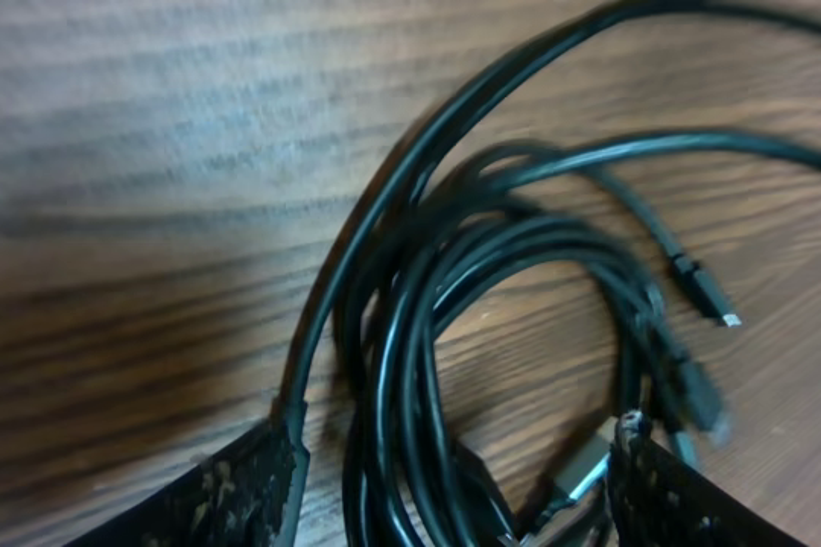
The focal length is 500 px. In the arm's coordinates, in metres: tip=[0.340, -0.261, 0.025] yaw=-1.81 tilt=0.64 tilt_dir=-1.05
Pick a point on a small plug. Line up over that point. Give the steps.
Small plug: at (697, 283)
Spot straight below the gripper: (407, 416)
Offset right in the image ≈ 0.114 m
Offset up in the image ≈ 0.030 m
Image right, in the arm's axes = (cos(yaw), sin(yaw)) = (cos(-1.81), sin(-1.81)) = (-0.237, -0.972)
Image up, in the arm's axes = (-sin(yaw), cos(yaw)) = (0.972, -0.237)
Move = offset right * image right + offset up * image up = 0.114 * (-0.237, -0.972) + 0.030 * (0.972, -0.237) = (0.002, -0.118) m
Target = tip + move = (0.340, -0.261) + (0.002, -0.118) = (0.342, -0.379) m
Length of the move = sqrt(0.002^2 + (-0.118)^2) = 0.118 m
Lined up already (within 0.02 m)? 0.118 >= 0.02, so no
